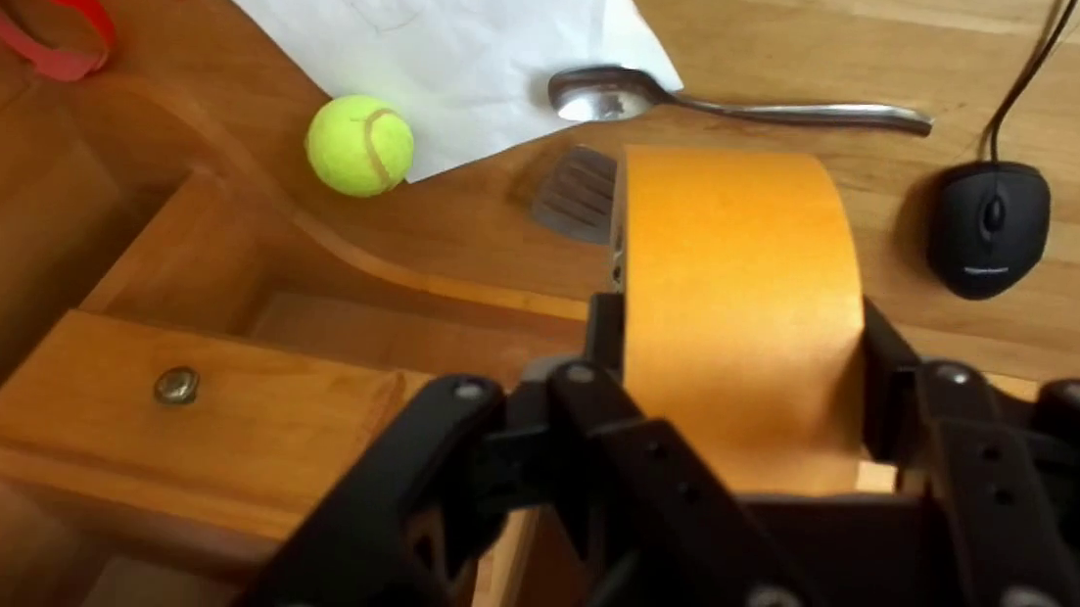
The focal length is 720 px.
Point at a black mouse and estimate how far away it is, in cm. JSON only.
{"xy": [988, 229], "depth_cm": 39.5}
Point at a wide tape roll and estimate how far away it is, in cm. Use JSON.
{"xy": [743, 264], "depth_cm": 14.9}
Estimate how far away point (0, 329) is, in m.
0.493
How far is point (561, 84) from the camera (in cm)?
39.3
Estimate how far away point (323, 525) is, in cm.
8.8
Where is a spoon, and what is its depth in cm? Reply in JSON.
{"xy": [780, 113], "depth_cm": 39.0}
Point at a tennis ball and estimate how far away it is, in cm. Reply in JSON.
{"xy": [360, 146], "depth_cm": 41.7}
